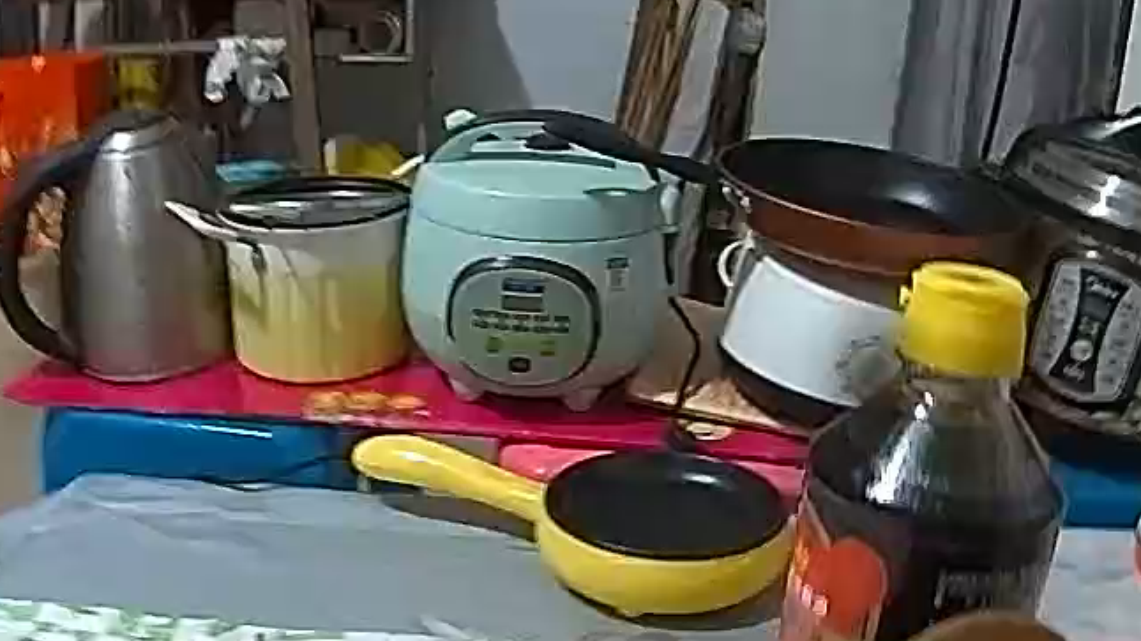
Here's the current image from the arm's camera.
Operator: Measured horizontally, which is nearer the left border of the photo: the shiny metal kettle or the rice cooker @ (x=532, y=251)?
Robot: the shiny metal kettle
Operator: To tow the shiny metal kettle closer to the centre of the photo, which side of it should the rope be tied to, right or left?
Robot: right
